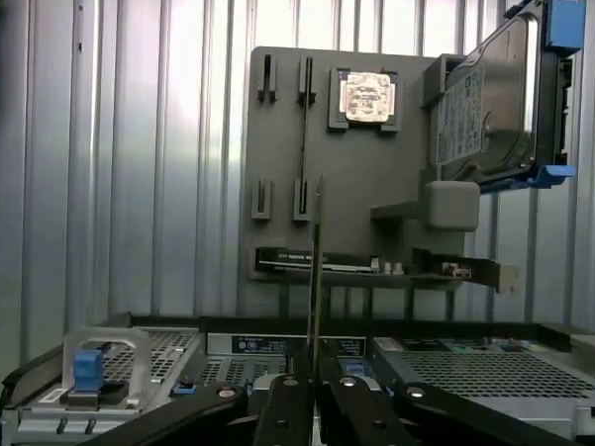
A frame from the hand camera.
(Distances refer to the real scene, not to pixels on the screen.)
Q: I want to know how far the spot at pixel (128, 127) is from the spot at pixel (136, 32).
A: My estimate is 8.9 cm.
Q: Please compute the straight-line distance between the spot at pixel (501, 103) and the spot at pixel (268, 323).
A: roughly 25.0 cm
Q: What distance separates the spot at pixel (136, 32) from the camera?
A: Looks like 36.1 cm.
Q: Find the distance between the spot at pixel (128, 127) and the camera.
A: The spot at pixel (128, 127) sits about 35.8 cm away.
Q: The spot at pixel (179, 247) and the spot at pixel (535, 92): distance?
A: Estimated: 29.5 cm.
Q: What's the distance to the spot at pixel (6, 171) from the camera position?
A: I'd estimate 35.1 cm.
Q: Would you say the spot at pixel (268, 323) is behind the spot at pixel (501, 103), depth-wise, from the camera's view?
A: yes
